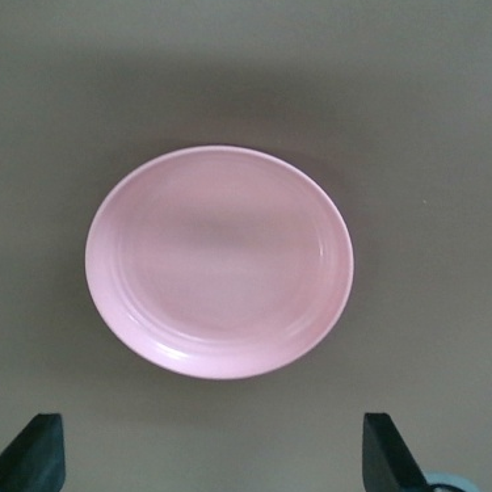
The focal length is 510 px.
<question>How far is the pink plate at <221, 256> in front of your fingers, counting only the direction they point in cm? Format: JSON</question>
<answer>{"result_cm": 23.8}</answer>
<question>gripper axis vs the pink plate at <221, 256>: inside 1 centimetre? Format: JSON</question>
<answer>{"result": false}</answer>
